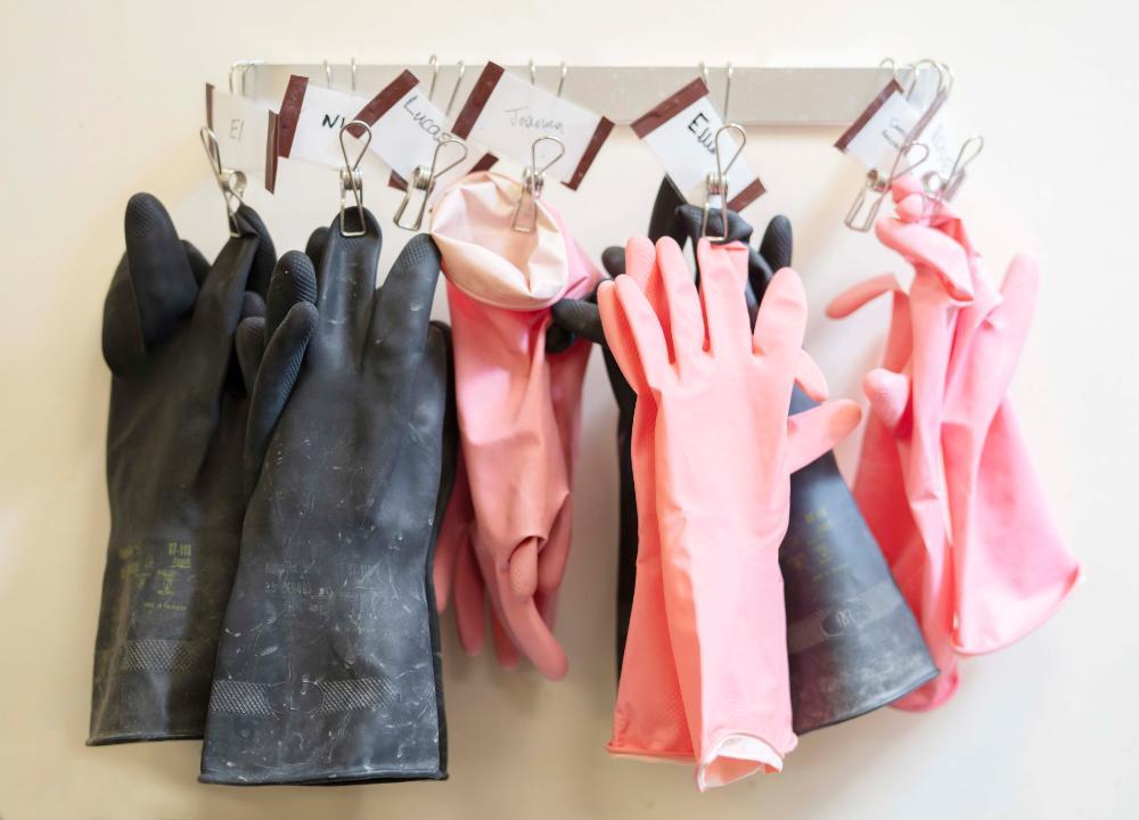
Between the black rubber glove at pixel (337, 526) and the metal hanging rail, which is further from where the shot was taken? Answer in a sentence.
The metal hanging rail is deeper.

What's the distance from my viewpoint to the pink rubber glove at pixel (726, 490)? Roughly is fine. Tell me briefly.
Roughly 776 millimetres from the viewpoint.

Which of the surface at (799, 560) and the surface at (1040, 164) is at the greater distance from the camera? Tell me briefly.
Looks like the surface at (1040, 164).

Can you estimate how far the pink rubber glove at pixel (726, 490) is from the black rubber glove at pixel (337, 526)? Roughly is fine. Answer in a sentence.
My estimate is 215 millimetres.

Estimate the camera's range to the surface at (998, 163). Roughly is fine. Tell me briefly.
955 millimetres.

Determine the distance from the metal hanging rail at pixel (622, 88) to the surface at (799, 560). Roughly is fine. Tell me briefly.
~331 millimetres

